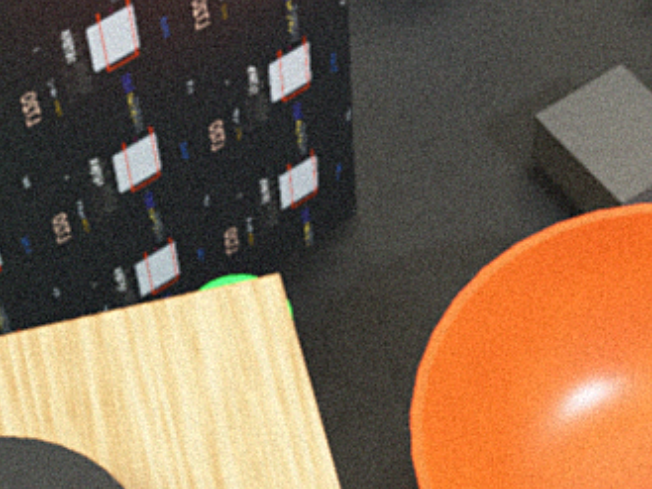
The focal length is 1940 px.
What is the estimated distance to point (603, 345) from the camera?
0.59 metres

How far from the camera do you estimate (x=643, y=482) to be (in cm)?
58.0

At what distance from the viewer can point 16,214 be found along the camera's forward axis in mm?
529

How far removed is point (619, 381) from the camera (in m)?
0.59

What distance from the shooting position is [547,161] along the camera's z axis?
0.65m

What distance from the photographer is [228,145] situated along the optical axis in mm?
570

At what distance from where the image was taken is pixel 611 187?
62.0 cm
